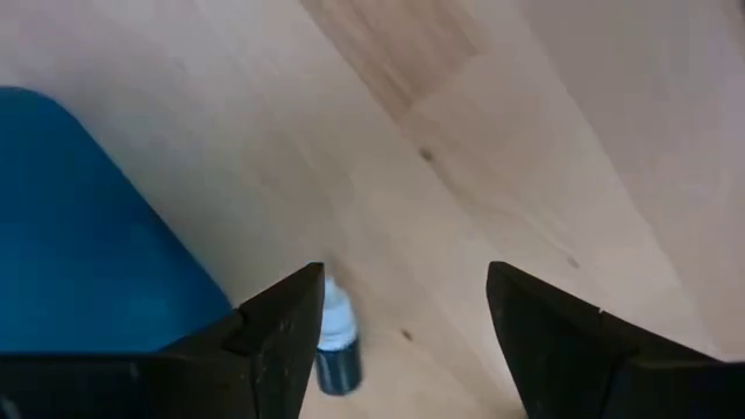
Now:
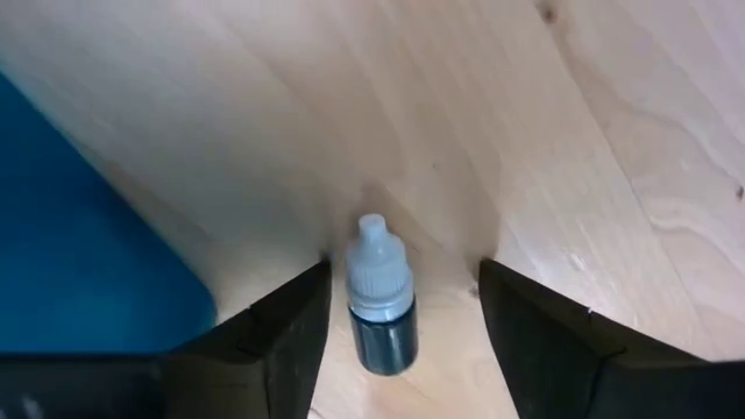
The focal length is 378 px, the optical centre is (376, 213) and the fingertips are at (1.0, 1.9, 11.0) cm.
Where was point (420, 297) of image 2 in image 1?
[364, 337]
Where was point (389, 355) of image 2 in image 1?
[338, 379]
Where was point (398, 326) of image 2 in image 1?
[346, 355]
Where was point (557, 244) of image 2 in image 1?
[461, 300]
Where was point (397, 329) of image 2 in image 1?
[345, 358]
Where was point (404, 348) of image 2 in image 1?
[350, 374]
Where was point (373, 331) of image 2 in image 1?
[325, 357]
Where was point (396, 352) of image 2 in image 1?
[343, 377]
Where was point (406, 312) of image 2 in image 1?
[353, 345]
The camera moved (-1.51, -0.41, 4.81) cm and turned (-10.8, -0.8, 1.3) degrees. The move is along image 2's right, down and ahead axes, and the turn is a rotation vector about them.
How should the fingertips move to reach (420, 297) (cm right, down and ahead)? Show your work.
In image 1: (364, 337)
Lens distortion: small
Corrected for the turn = (364, 337) rotated by (10.8, 0.8, -1.3) degrees = (372, 262)
Parallax in x = 372 − 420 = -48 px
Pixels from centre = 372 − 376 = -4 px
Depth = (focal length × move right − pixels from centre × move ahead) / parallax = (378 × (-1.51) − (-4) × 4.81) / (-48) = (-570.78 − (-19.24)) / (-48) = -551.54 / (-48) = 11.5 cm
Right of the camera = (x − centre x) × depth / focal length = (420 − 376) × 11.5 / 378 = 1.3 cm
Down from the camera = (y − centre y) × depth / focal length = (297 − 213) × 11.5 / 378 = 2.6 cm
From the fingertips = (right, down, depth) − fingertips = (1.3, 2.6, 11.5) − (1.0, 1.9, 11.0) = (0.3, 0.7, 0.5) cm
Between the fingers? yes
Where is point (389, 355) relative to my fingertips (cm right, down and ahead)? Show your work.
In image 1: (338, 379)
Lens distortion: small
Corrected for the turn = (338, 379) rotated by (10.8, 0.8, -1.3) degrees = (348, 300)
Parallax in y = 300 − 355 = -55 px
Pixels from centre = 300 − 213 = 87 px
Depth = (focal length × move down − pixels from centre × move ahead) / parallax = (378 × (-0.41) − 87 × 4.81) / (-55) = (-154.98 − 418.47) / (-55) = -573.45 / (-55) = 10.4 cm
Right of the camera = (x − centre x) × depth / focal length = (389 − 376) × 10.4 / 378 = 0.4 cm
Down from the camera = (y − centre y) × depth / focal length = (355 − 213) × 10.4 / 378 = 3.9 cm
From the fingertips = (right, down, depth) − fingertips = (0.4, 3.9, 10.4) − (1.0, 1.9, 11.0) = (-0.6, 2.0, -0.6) cm
Between the fingers? maybe
